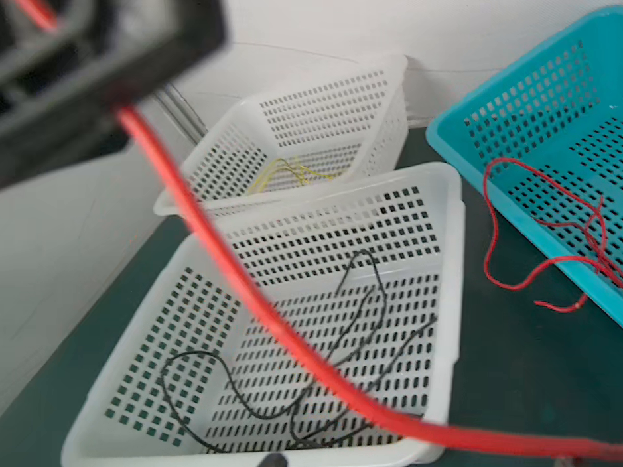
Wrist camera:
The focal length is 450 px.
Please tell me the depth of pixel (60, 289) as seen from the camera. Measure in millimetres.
823
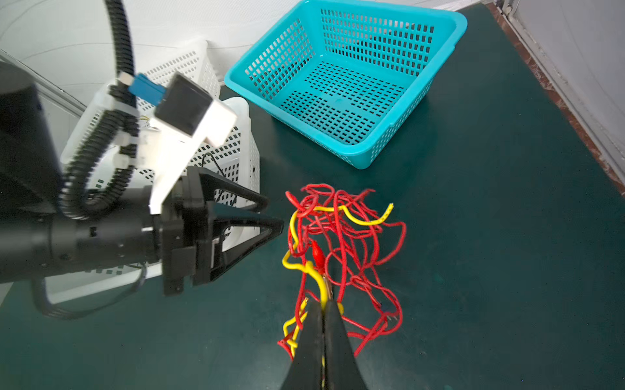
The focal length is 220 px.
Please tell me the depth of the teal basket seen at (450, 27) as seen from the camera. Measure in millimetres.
323
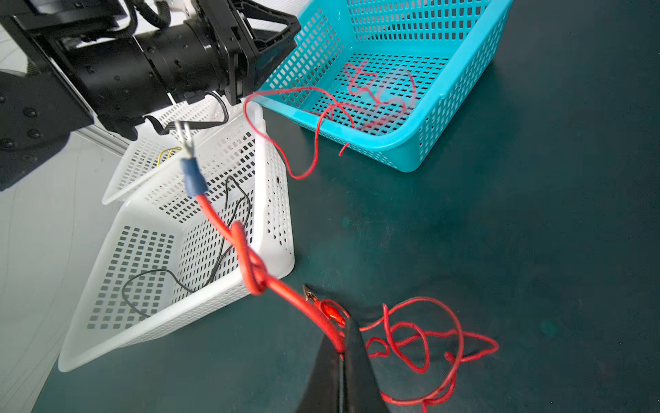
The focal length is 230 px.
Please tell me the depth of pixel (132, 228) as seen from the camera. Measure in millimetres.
419
